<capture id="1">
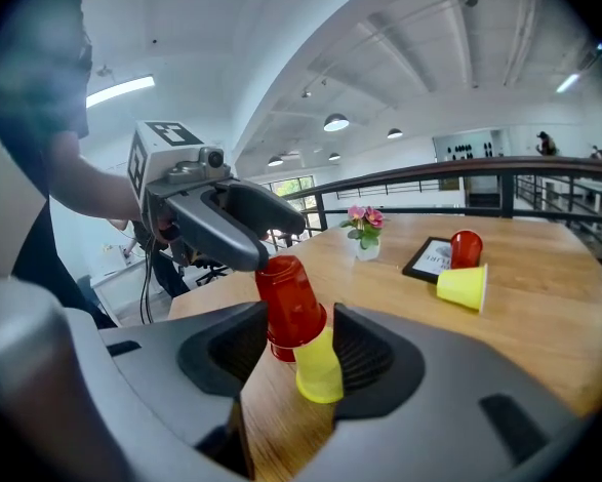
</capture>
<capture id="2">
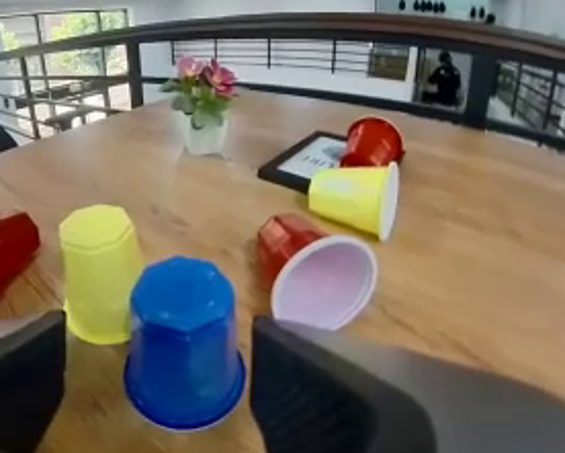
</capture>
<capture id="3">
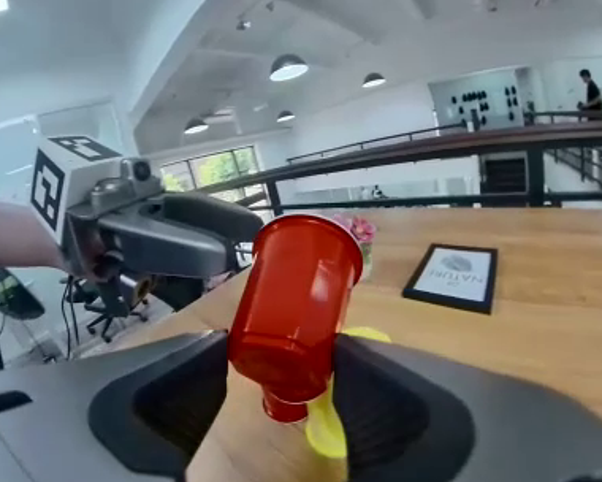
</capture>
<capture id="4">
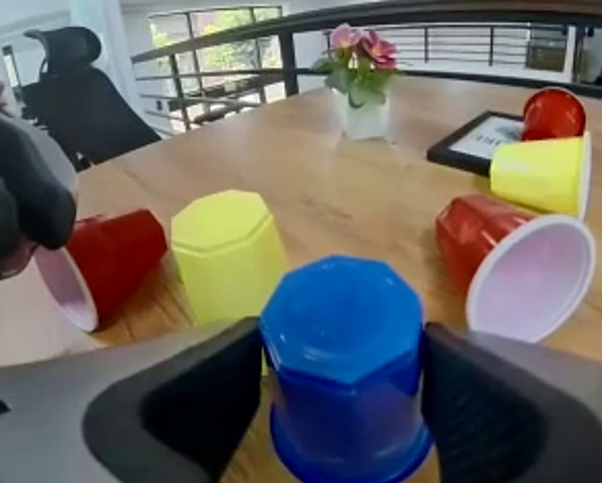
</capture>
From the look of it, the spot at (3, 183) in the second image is 12.3 inches from the camera.
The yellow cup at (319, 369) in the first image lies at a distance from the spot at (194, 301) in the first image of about 16.3 inches.
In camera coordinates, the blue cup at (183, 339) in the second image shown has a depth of 5.0 inches.
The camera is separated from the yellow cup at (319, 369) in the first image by 5.1 inches.
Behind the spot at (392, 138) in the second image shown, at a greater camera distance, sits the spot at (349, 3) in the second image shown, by 179.3 inches.
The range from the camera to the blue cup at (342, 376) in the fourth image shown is 3.1 inches.
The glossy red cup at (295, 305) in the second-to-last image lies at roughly 4.0 inches from the camera.
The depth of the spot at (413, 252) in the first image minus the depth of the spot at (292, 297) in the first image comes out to 10.3 inches.
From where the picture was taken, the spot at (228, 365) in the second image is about 6.1 inches away.
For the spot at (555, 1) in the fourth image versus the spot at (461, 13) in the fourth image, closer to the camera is the spot at (555, 1) in the fourth image.
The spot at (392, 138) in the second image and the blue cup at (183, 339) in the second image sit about 14.3 inches from each other.
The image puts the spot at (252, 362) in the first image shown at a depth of 3.5 inches.
